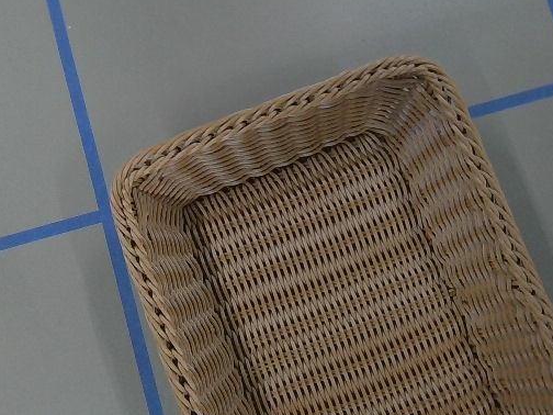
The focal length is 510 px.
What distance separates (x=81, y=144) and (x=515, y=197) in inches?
13.70

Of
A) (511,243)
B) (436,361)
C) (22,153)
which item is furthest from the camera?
(22,153)

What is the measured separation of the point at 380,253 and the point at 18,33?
1.129 ft

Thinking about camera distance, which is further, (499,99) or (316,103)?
(499,99)

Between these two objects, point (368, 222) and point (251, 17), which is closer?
point (368, 222)

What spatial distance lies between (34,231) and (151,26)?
191mm

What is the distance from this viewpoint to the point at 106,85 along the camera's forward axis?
41.5 centimetres

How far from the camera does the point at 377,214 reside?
0.39 meters

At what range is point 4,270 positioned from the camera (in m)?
0.39

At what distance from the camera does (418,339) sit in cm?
37.5

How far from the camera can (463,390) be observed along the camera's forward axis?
37.0 centimetres

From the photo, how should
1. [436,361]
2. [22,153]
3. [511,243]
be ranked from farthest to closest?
[22,153] > [436,361] > [511,243]

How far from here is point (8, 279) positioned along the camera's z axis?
0.39m

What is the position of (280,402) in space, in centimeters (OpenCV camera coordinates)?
(0.3, 14.2, 36.9)

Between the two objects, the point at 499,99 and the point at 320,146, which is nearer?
the point at 320,146

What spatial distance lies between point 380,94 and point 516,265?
0.15 meters

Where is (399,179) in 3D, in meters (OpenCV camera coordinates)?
(0.094, -0.021, 0.392)

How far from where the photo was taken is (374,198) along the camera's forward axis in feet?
1.28

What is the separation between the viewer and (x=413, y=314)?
0.38 meters

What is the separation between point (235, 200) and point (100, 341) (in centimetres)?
14.9

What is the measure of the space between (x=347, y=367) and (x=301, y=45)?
10.14 inches

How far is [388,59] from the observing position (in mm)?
351

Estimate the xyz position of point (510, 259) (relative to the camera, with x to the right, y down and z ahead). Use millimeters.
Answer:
(151, 34, 333)
